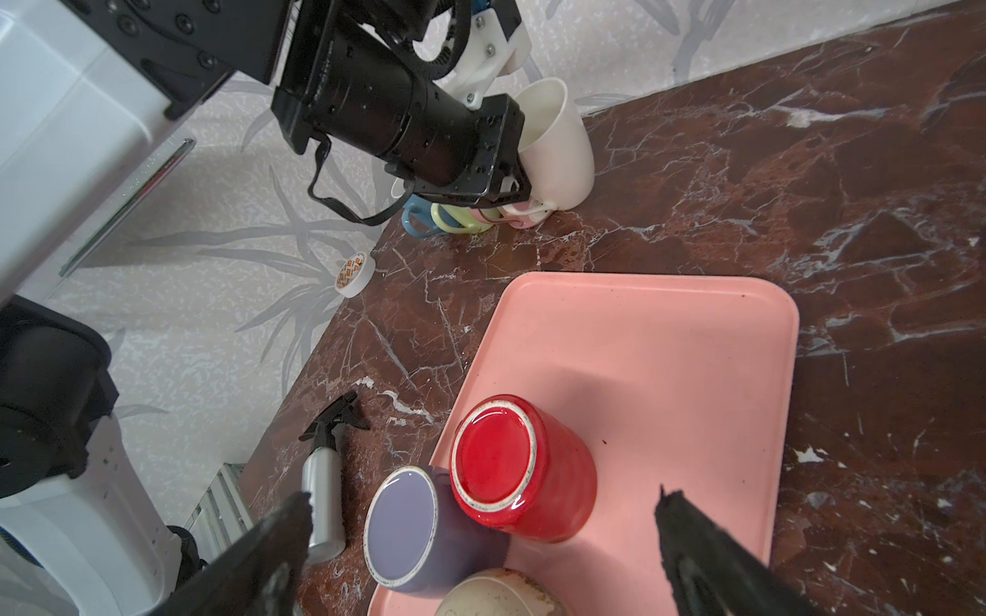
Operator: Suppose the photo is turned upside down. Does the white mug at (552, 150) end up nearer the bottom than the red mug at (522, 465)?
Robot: Yes
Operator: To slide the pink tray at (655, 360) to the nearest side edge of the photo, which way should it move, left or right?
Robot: Right
